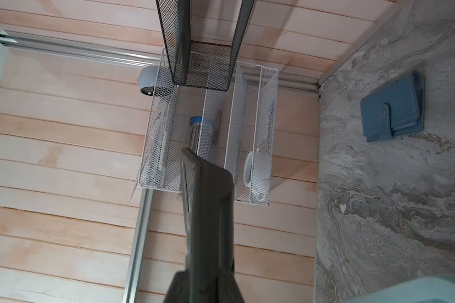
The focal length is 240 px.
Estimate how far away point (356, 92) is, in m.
0.484
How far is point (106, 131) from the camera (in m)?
0.680
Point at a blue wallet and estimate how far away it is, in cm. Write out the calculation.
Position in the image: (392, 110)
Edges: (361, 109), (423, 102)
Size in pixels = √((423 − 361)² + (109 − 102)²) = 62 px
Real size ≈ 9.6 cm
Distance = focal length × real size / size in pixels = 240 × 9.6 / 62 = 37.2 cm
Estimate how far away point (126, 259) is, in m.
0.611
